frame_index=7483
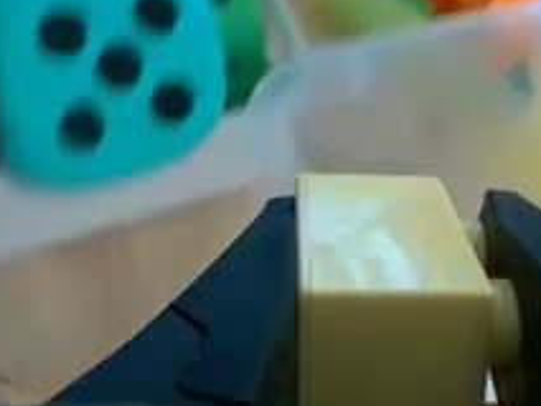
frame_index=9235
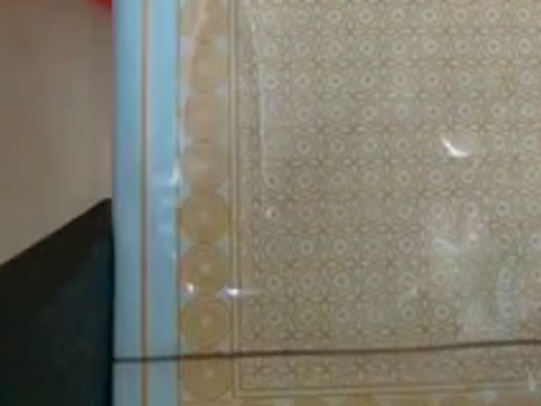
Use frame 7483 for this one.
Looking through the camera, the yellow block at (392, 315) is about 0.082 m away.
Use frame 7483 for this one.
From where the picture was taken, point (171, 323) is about 0.073 m away.
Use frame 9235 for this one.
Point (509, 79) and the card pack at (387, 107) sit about 0.014 m from each other.
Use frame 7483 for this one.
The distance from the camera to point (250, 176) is 0.410 m.
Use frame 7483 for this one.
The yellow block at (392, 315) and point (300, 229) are 0.018 m apart.
